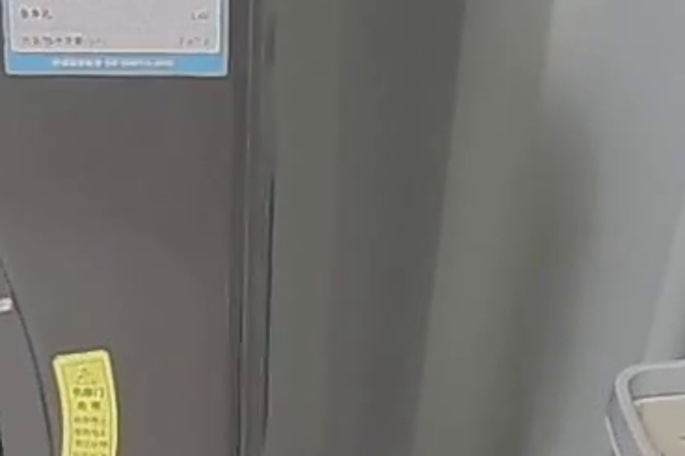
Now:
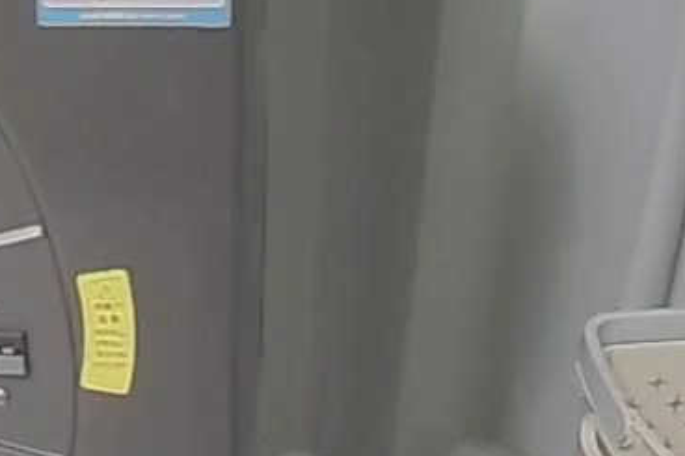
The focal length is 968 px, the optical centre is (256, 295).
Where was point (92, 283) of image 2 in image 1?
[69, 366]
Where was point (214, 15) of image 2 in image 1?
[206, 59]
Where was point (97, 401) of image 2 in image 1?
out of view
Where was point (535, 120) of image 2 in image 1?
[558, 151]
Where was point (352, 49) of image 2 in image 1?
[367, 77]
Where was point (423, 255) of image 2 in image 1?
[440, 295]
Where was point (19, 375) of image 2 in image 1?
out of view
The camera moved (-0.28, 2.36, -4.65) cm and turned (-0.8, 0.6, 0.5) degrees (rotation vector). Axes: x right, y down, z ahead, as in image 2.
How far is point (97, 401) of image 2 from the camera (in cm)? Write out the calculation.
In image 1: out of view, so can't triangulate
Estimated depth ≈ 39.4 cm
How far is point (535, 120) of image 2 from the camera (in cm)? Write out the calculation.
In image 1: (558, 151)
Lens distortion: too large to triangulate
Estimated depth ≈ 95.4 cm
